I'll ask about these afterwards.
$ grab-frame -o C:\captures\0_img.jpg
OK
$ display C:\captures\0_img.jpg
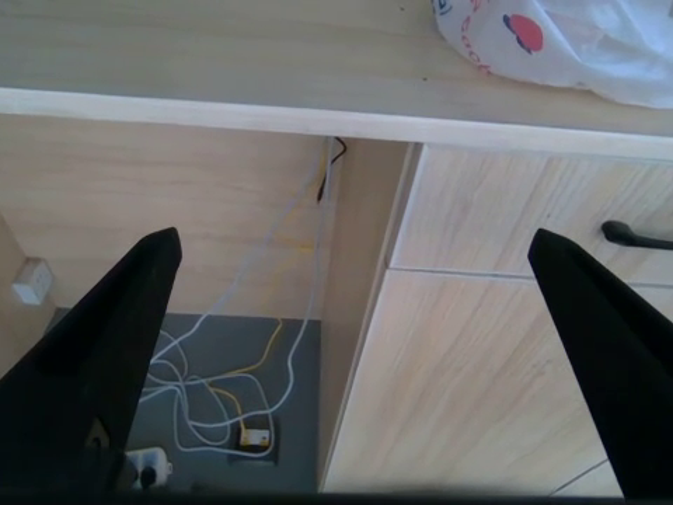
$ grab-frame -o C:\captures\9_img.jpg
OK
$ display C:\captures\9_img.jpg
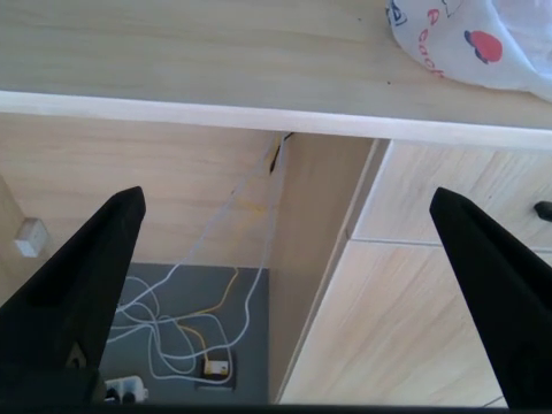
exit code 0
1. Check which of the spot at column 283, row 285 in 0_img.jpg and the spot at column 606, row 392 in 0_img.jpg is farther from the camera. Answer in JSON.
{"result": "spot at column 283, row 285 in 0_img.jpg"}
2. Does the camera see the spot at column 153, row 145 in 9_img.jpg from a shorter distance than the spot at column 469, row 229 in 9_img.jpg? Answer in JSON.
{"result": false}
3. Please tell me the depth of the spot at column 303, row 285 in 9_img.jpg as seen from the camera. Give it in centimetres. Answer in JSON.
{"result_cm": 59.8}
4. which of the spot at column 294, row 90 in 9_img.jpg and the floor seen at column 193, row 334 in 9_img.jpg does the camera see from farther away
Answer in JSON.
{"result": "floor seen at column 193, row 334 in 9_img.jpg"}
